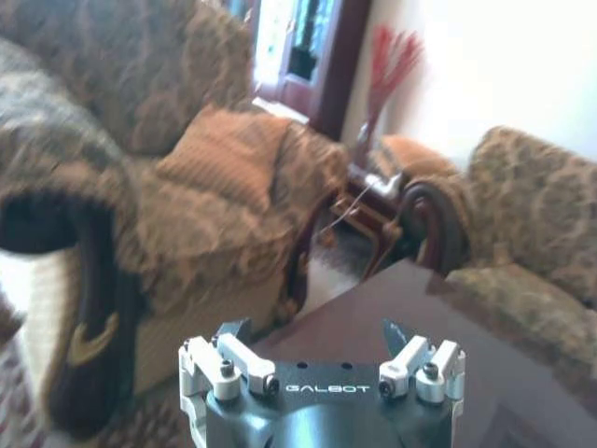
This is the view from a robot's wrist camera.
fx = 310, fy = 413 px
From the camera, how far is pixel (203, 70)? 1.39 meters
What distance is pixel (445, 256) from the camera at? 1.44 meters
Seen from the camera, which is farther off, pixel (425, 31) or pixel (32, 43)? pixel (425, 31)
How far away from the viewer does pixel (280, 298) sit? 1.32 meters
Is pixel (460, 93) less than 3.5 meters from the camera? yes
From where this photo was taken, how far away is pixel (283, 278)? 1.29 meters
